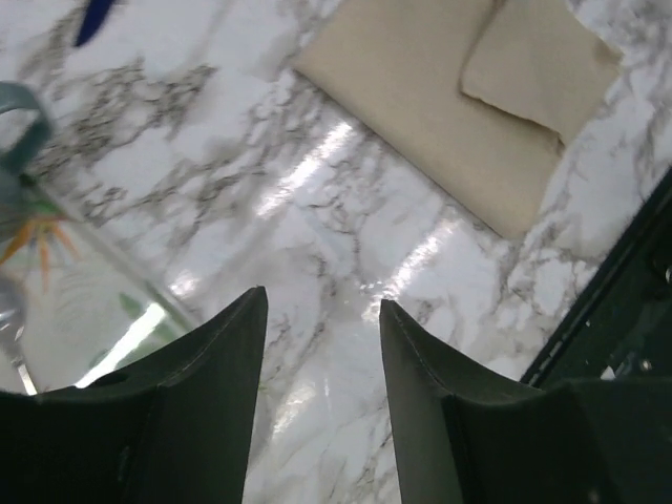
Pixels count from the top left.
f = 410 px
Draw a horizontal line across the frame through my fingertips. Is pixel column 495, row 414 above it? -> No.
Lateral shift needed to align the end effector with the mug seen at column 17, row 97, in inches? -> From here, 6.0 inches left.
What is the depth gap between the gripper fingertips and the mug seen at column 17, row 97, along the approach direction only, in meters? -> 0.109 meters from the fingertips.
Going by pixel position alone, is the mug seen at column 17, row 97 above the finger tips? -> Yes.
